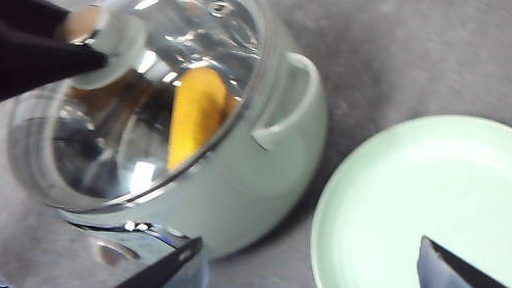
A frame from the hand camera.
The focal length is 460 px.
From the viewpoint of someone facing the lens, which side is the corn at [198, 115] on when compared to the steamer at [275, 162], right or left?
Right.

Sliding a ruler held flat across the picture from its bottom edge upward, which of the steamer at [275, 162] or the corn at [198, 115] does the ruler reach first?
The steamer.

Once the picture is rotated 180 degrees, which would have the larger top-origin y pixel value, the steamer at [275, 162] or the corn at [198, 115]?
The corn.

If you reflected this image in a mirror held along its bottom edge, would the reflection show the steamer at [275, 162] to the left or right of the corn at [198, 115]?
Right.

